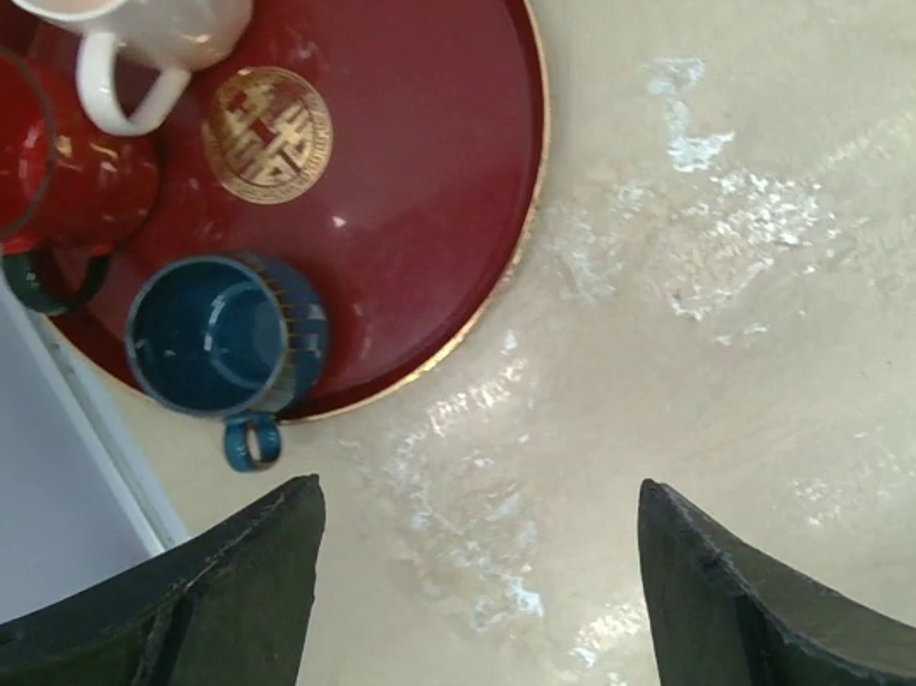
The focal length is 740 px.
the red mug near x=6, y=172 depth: 366 mm
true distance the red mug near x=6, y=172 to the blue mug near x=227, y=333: 132 mm
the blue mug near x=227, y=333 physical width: 85 mm
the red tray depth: 382 mm
